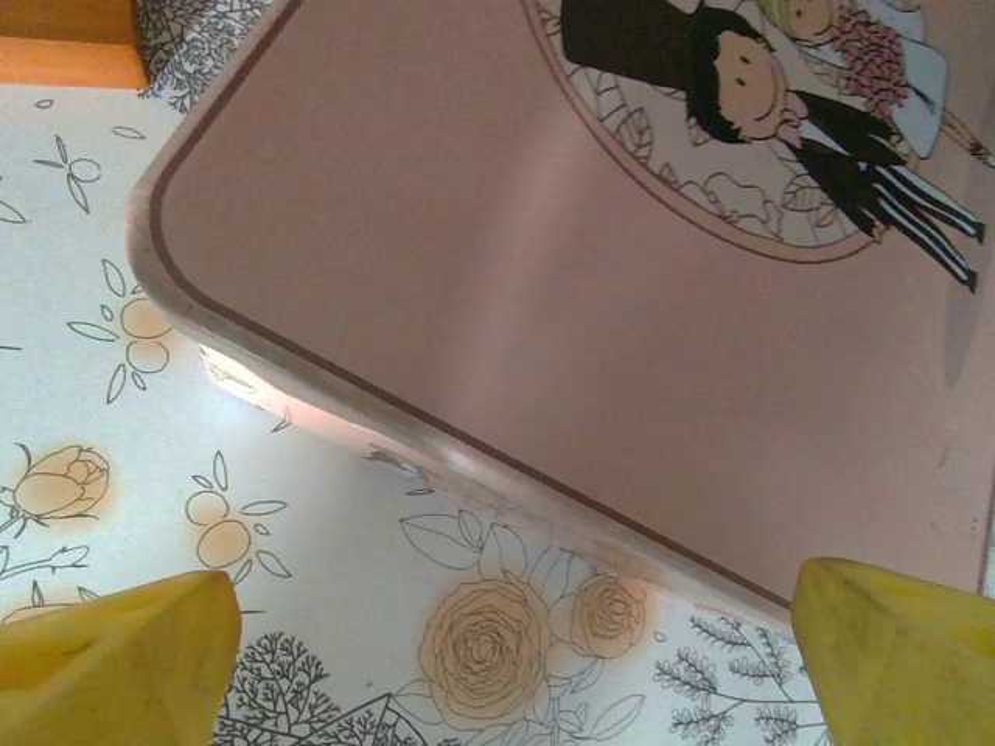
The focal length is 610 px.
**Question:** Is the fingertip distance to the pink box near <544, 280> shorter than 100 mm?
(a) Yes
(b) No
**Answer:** a

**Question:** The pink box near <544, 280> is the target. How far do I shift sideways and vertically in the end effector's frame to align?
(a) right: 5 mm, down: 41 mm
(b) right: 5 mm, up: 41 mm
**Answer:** b

